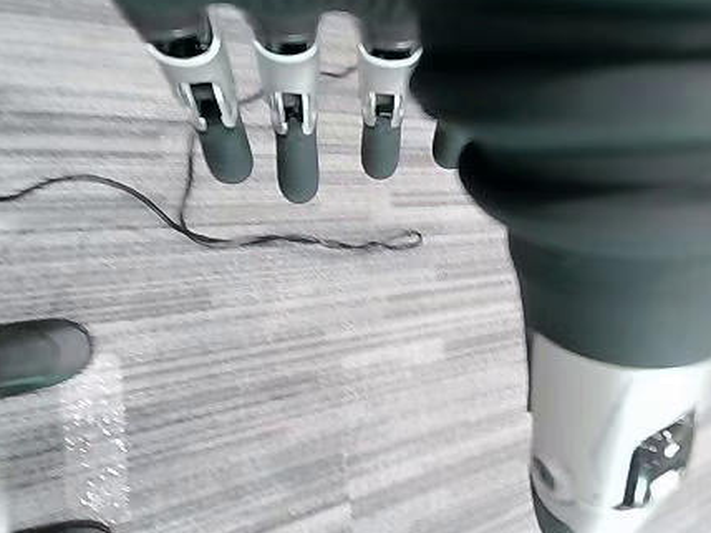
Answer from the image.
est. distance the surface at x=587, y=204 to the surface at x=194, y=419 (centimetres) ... 60.2
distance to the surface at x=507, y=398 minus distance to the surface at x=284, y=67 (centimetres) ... 65.4
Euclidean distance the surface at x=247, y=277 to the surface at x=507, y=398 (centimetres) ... 46.7
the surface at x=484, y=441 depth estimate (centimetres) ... 77.3
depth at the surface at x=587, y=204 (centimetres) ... 5.4
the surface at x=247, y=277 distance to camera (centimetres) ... 63.0
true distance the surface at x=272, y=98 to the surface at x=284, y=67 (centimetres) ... 1.3
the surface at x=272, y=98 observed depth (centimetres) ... 16.0
